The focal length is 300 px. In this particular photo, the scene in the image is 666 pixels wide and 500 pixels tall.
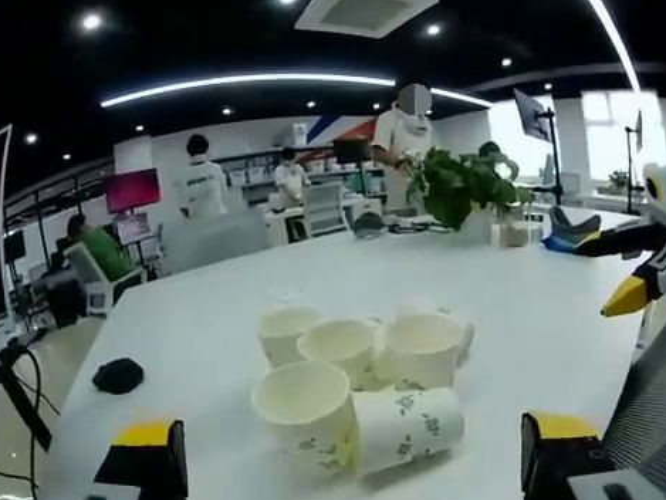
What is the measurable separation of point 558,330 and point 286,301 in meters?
0.519

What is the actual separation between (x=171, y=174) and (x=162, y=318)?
15.563 feet

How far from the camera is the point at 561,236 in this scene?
667 mm

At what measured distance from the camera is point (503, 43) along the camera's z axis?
3.116m

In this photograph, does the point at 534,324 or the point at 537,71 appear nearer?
the point at 534,324

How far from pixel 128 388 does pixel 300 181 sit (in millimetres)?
4298

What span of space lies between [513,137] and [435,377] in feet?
19.729

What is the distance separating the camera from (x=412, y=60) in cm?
392.4

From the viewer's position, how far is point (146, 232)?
268.9 centimetres

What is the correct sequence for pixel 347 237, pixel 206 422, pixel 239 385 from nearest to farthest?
pixel 206 422
pixel 239 385
pixel 347 237

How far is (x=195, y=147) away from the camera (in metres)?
2.283

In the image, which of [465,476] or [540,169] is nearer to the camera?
[465,476]

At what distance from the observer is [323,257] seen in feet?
3.228

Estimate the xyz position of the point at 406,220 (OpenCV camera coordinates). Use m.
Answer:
(0.328, -0.134, 1.320)

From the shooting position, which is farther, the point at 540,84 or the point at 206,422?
the point at 540,84

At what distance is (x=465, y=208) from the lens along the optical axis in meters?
0.834

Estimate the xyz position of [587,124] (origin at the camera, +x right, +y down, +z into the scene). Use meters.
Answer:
(4.136, -2.273, 3.350)

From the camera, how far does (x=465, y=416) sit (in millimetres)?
238

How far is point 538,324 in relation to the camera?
365mm

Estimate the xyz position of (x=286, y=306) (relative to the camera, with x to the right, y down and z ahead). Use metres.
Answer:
(-0.097, 0.114, 0.608)

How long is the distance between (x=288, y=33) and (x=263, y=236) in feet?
9.718

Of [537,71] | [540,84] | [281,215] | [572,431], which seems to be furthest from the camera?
[540,84]

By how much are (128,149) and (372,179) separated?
419.3 centimetres
